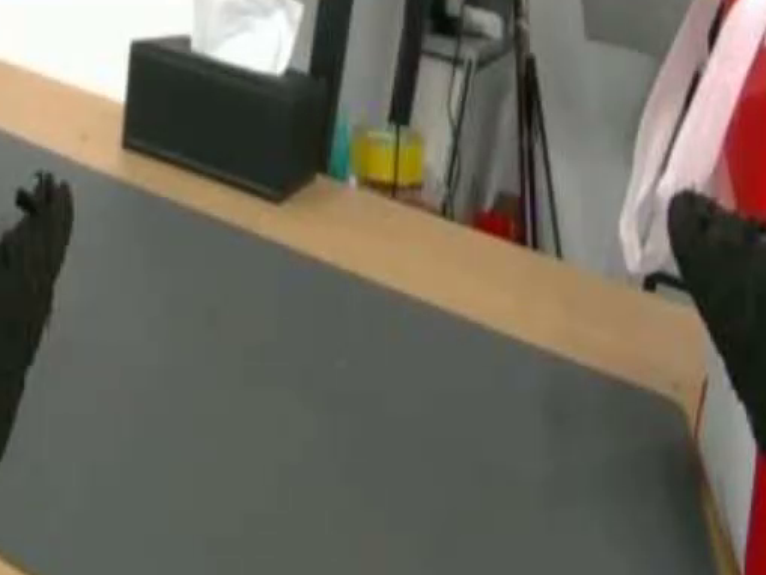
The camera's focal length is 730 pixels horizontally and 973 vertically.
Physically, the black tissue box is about 23 cm in length.
